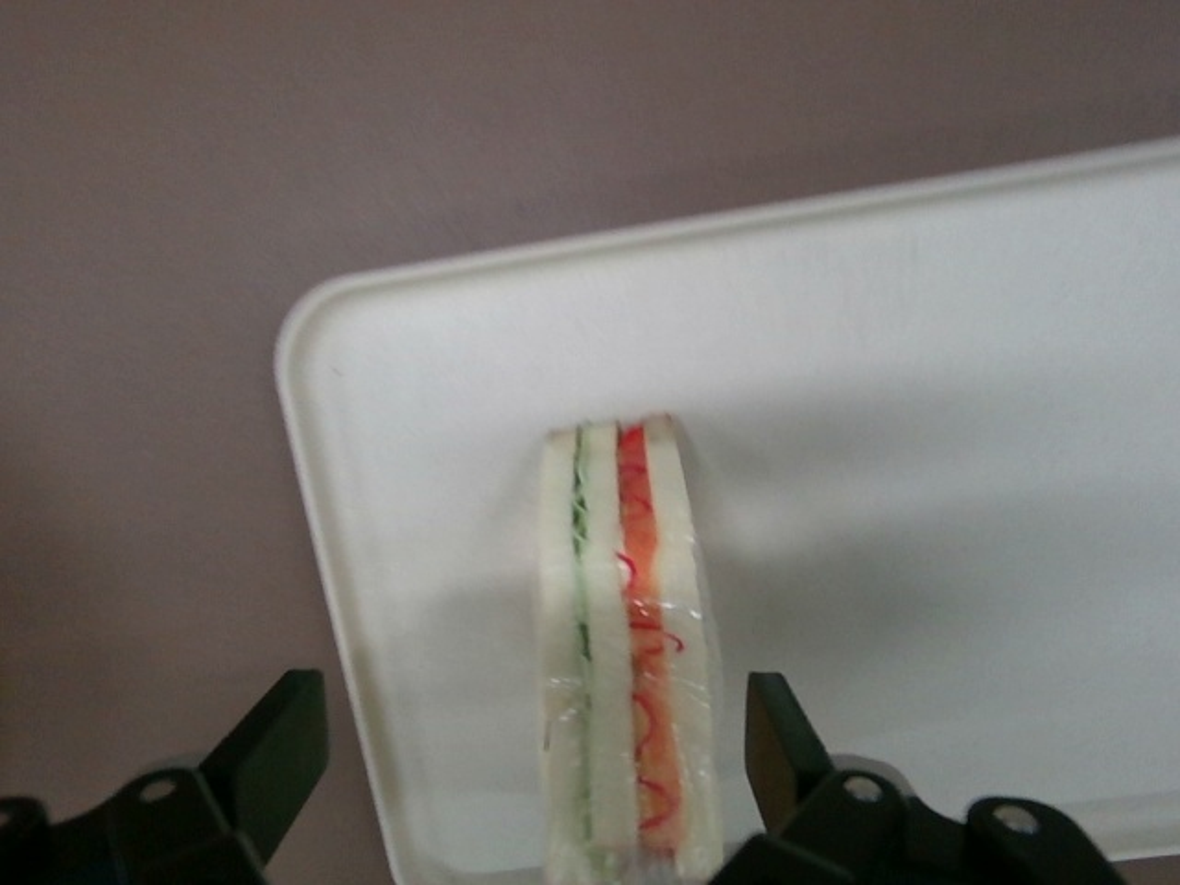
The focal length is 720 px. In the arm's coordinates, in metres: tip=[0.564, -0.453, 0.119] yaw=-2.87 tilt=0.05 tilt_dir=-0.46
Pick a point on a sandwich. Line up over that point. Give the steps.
Sandwich: pixel (625, 625)
Spot straight below the gripper: (562, 592)
Offset right in the picture ≈ 0.020 m
Offset up in the picture ≈ -0.007 m
Picture right, in the arm's axes = (cos(yaw), sin(yaw)) = (cos(-2.87), sin(-2.87)) = (-0.963, -0.268)
Picture up, in the arm's axes = (-sin(yaw), cos(yaw)) = (0.268, -0.963)
Move = offset right × picture right + offset up × picture up = 0.020 × (-0.963, -0.268) + (-0.007) × (0.268, -0.963) = (-0.021, 0.001) m
New position = tip + move = (0.564, -0.453) + (-0.021, 0.001) = (0.543, -0.452) m
Distance to move = √((-0.021)² + 0.001²) = 0.021 m
Lined up before moving (within 0.02 m)? 0.021 ≥ 0.02, so no
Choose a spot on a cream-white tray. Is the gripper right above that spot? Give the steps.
Cream-white tray: pixel (920, 461)
Spot straight below the gripper: (562, 592)
Offset right in the picture ≈ 0.131 m
Offset up in the picture ≈ 0.033 m
Picture right, in the arm's axes = (cos(yaw), sin(yaw)) = (cos(-2.87), sin(-2.87)) = (-0.963, -0.268)
Picture up, in the arm's axes = (-sin(yaw), cos(yaw)) = (0.268, -0.963)
Move = offset right × picture right + offset up × picture up = 0.131 × (-0.963, -0.268) + 0.033 × (0.268, -0.963) = (-0.117, -0.067) m
New position = tip + move = (0.564, -0.453) + (-0.117, -0.067) = (0.447, -0.520) m
Distance to move = √((-0.117)² + (-0.067)²) = 0.135 m
Lined up (within 0.02 m)? 0.135 ≥ 0.02, so no
